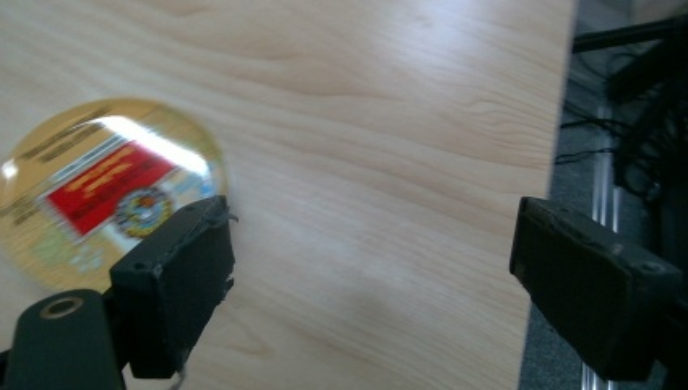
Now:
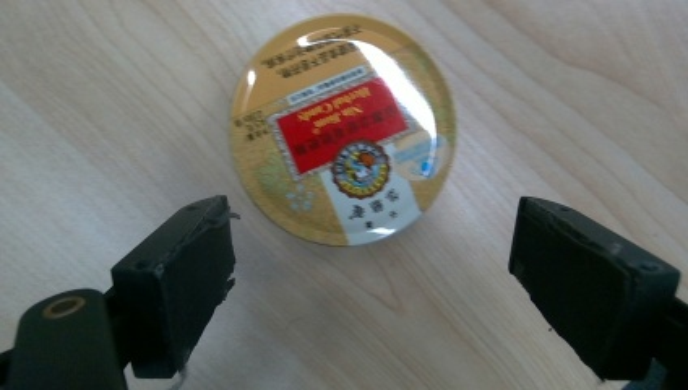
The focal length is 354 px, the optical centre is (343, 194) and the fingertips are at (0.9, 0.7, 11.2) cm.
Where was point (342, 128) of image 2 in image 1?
[115, 184]
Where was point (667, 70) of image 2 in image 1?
[396, 78]
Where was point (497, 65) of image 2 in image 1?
[265, 113]
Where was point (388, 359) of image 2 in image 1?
out of view
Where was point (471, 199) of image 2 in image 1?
[289, 217]
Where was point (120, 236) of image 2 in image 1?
out of view
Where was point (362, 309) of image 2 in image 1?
[224, 370]
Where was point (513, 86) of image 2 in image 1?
[284, 122]
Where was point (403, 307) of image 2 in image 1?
[268, 347]
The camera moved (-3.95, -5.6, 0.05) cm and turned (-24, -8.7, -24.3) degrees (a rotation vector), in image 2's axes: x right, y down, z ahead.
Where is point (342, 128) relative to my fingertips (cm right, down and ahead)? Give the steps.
Match in image 1: (115, 184)
Lens distortion: small
Without the rotation = (115, 184) rotated by (24, 8.7, 24.3) degrees = (213, -58)
Disparity in y = -58 − 128 = -186 px
Pixels from centre = -58 − 194 = -252 px
Depth = (focal length × move down − pixels from centre × move ahead) / disparity = (354 × (-5.6) − (-252) × 0.05) / (-186) = (-1982.4 − (-12.6)) / (-186) = -1969.8 / (-186) = 10.6 cm
Right of the camera = (x − centre x) × depth / focal length = (342 − 343) × 10.6 / 354 = 0.0 cm
Down from the camera = (y − centre y) × depth / focal length = (128 − 194) × 10.6 / 354 = -2.0 cm
Offset = (right, down, depth) − fingertips = (0.0, -2.0, 10.6) − (0.9, 0.7, 11.2) = (-0.9, -2.7, -0.6) cm
Is that point where the fingertips would close? no
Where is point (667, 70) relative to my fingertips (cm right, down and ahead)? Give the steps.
Match in image 1: (396, 78)
Lens distortion: small
Without the rotation = (396, 78) rotated by (24, 8.7, 24.3) degrees = (569, -72)
Disparity in y = -72 − 70 = -142 px
Pixels from centre = -72 − 194 = -266 px
Depth = (focal length × move down − pixels from centre × move ahead) / disparity = (354 × (-5.6) − (-266) × 0.05) / (-142) = (-1982.4 − (-13.3)) / (-142) = -1969.1 / (-142) = 13.9 cm
Right of the camera = (x − centre x) × depth / focal length = (667 − 343) × 13.9 / 354 = 12.7 cm
Down from the camera = (y − centre y) × depth / focal length = (70 − 194) × 13.9 / 354 = -4.9 cm
Offset = (right, down, depth) − fingertips = (12.7, -4.9, 13.9) − (0.9, 0.7, 11.2) = (11.8, -5.6, 2.7) cm
Is that point where the fingertips would close? no
